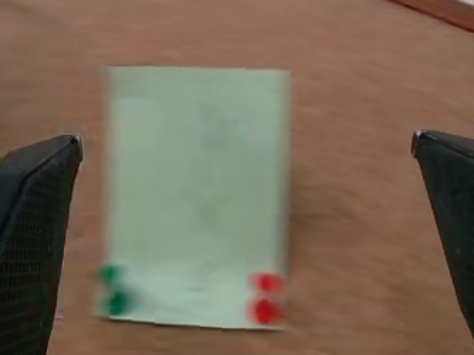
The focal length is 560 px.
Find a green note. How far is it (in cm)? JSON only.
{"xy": [197, 135], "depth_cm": 15.7}
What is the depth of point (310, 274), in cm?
15.9
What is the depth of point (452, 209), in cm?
9.1
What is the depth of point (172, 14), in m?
0.26
